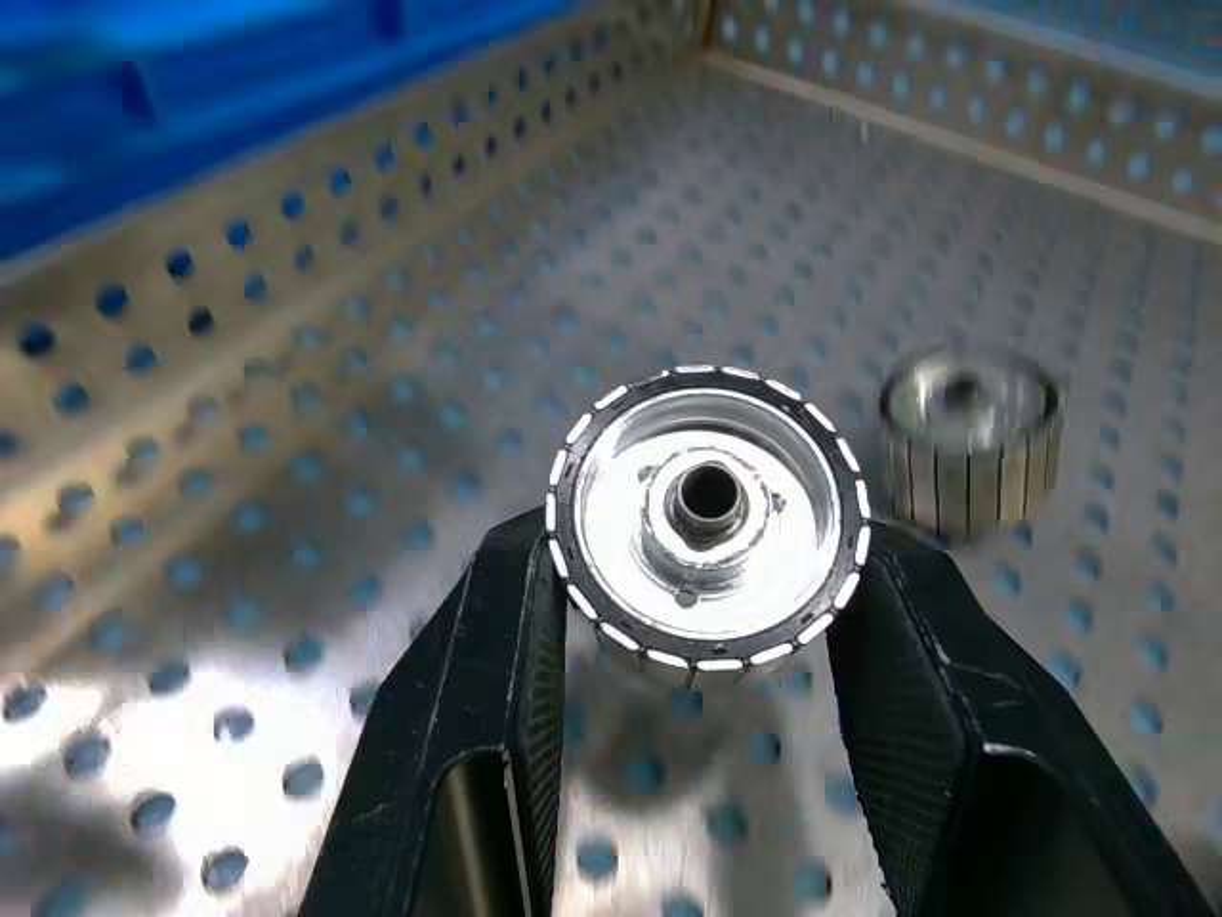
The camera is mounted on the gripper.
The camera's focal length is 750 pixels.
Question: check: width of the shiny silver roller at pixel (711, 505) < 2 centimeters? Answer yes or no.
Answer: No.

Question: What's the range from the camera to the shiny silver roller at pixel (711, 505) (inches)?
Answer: That's 3.5 inches.

